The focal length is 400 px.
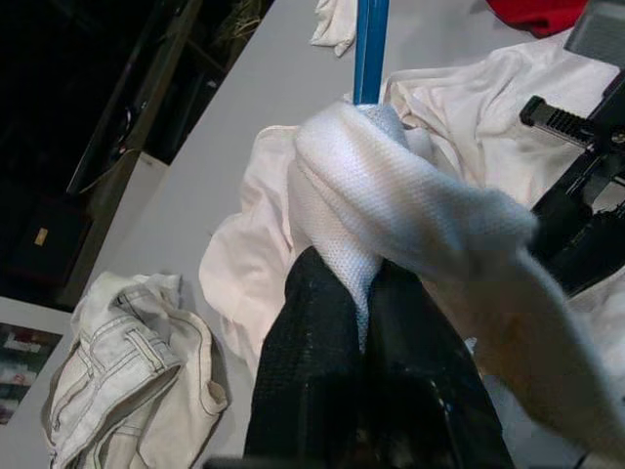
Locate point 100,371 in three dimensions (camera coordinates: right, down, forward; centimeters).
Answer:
(-19.8, 12.2, 36.1)

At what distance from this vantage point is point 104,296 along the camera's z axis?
0.401 m

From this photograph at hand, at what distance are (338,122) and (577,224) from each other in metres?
0.137

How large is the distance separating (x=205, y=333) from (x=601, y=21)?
39.7 cm

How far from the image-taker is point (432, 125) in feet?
1.023

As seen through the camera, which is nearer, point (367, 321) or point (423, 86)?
point (367, 321)

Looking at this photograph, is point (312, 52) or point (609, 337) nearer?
point (609, 337)

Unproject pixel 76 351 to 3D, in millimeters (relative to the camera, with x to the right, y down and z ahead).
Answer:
(-244, 115, 402)

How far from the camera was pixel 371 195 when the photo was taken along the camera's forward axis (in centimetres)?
6.4

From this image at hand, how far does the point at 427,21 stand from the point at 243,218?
276 mm

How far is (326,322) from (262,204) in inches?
11.29

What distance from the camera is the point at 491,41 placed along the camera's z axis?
334mm

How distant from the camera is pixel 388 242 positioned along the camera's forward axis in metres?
0.067

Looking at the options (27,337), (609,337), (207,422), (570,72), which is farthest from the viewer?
(27,337)

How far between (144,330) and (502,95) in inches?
14.59

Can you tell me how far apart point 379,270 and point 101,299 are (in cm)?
40.5

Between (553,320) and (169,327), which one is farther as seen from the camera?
(169,327)

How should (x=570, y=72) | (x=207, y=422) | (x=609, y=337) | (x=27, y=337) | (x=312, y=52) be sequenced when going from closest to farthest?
(x=609, y=337)
(x=570, y=72)
(x=207, y=422)
(x=312, y=52)
(x=27, y=337)

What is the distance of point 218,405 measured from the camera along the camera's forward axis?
0.354 m

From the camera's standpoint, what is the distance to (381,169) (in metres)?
0.063

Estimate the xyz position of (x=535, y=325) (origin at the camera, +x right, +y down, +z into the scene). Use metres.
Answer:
(0.049, 0.019, 0.088)

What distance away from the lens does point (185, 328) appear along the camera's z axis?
432 mm

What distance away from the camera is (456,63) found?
35.1 cm
